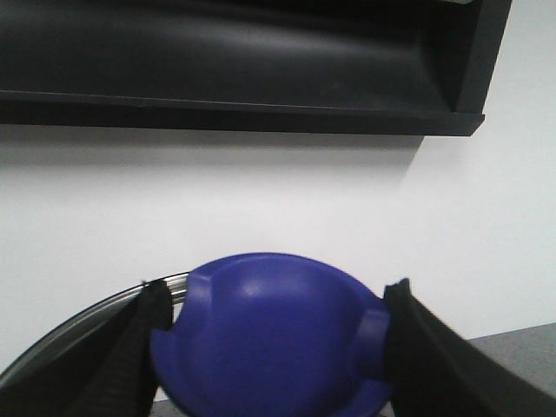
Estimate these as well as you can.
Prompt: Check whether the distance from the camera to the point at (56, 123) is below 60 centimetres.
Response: yes

